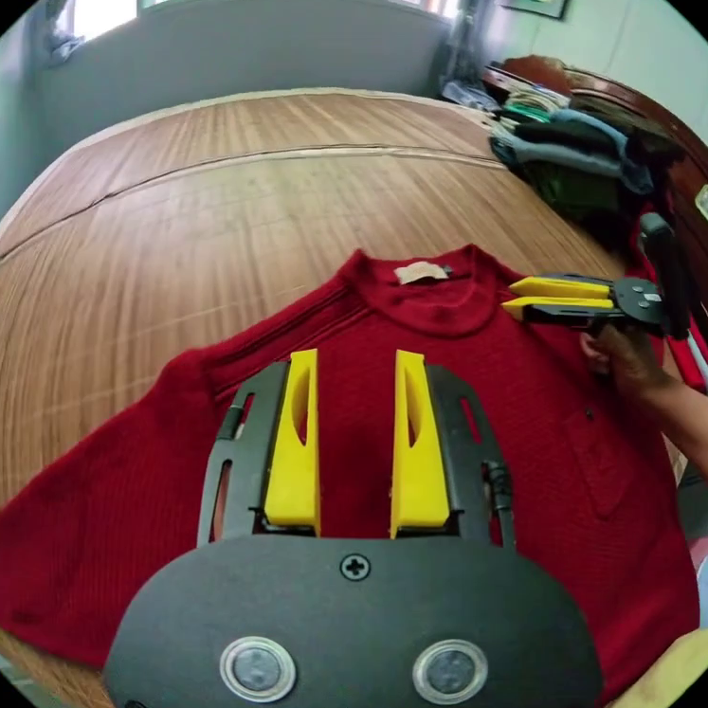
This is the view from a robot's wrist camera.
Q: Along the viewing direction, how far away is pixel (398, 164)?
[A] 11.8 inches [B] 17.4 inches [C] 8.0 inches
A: [B]
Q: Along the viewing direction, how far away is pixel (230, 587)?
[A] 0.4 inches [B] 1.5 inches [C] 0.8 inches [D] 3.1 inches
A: [B]
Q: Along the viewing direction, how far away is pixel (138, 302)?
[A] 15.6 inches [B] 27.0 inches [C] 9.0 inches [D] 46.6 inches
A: [C]
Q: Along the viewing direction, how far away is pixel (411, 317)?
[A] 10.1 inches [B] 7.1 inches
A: [A]
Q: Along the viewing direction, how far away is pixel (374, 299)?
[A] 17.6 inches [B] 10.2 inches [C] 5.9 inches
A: [B]
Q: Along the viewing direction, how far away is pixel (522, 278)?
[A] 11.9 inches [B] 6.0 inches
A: [A]
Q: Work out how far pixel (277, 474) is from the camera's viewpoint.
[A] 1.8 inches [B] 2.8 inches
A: [B]
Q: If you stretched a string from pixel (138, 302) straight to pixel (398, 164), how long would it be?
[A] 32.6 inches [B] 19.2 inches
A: [B]
